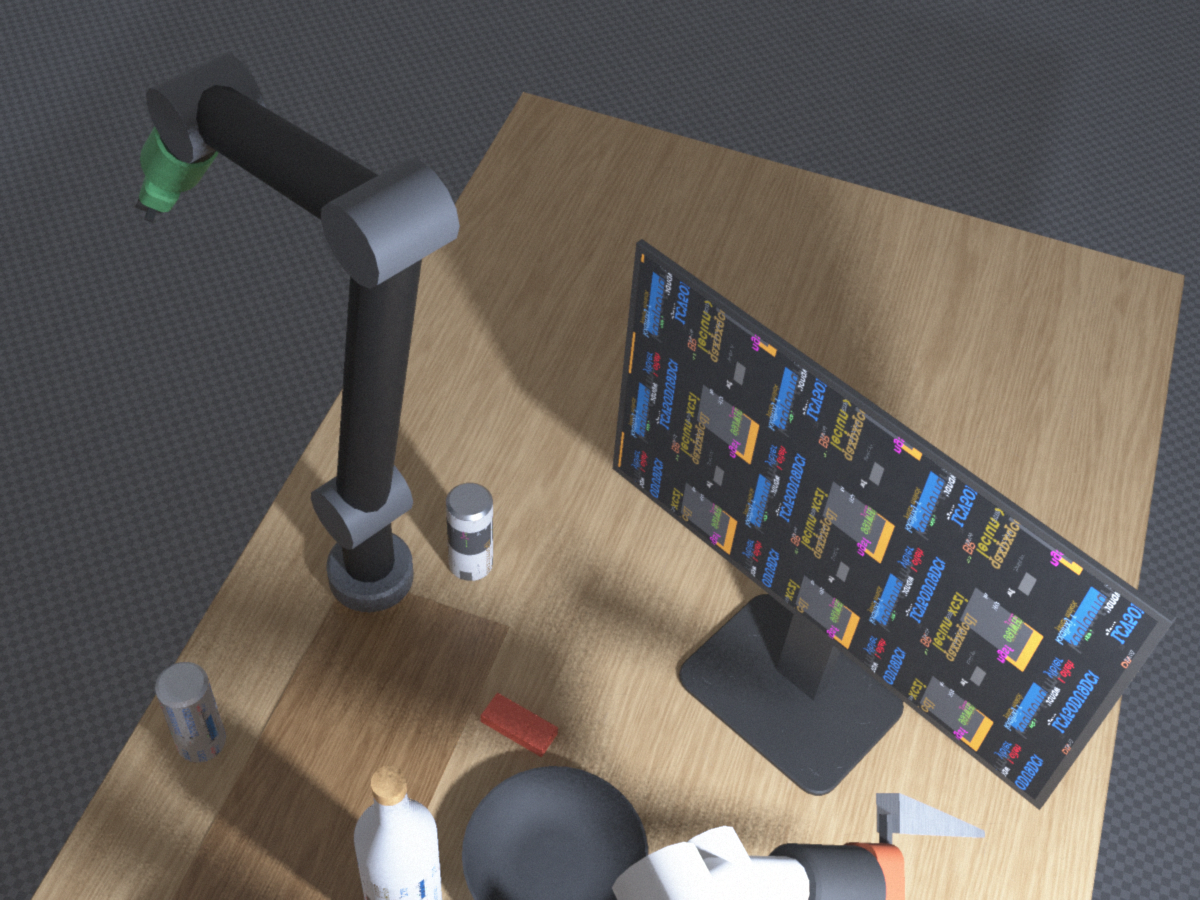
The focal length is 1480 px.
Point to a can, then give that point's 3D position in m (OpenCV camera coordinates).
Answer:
(191, 711), at (-0.417, 0.267, 1.509)

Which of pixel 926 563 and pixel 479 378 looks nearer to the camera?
pixel 926 563

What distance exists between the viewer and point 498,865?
60.74 inches

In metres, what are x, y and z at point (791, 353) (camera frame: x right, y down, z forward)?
(0.172, -0.087, 1.328)

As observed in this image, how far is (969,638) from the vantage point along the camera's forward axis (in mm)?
1380

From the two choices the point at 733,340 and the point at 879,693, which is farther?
the point at 879,693

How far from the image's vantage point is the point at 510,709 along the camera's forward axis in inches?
64.65

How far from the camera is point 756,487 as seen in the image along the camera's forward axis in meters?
1.493

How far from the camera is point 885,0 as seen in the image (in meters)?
4.071

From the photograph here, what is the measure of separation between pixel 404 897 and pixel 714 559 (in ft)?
1.950

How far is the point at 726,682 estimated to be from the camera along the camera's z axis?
5.534 ft

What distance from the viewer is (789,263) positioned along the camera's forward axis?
6.938ft

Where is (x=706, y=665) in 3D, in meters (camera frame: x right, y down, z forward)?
(0.122, 0.247, 1.699)

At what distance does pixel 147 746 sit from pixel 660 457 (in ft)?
2.100

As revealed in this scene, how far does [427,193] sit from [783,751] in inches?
30.88

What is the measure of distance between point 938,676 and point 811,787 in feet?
0.788

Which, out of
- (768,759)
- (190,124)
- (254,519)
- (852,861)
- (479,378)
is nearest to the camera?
(852,861)

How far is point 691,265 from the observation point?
210.1 cm
